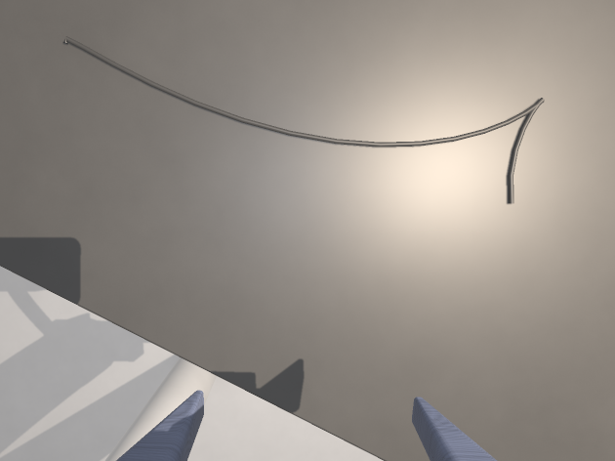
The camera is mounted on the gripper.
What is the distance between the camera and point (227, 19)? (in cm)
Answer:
Approximately 25.5 cm
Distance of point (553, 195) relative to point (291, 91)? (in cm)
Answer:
Approximately 19.3 cm
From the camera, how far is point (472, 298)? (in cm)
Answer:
Approximately 27.4 cm
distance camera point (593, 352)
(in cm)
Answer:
Approximately 28.1 cm
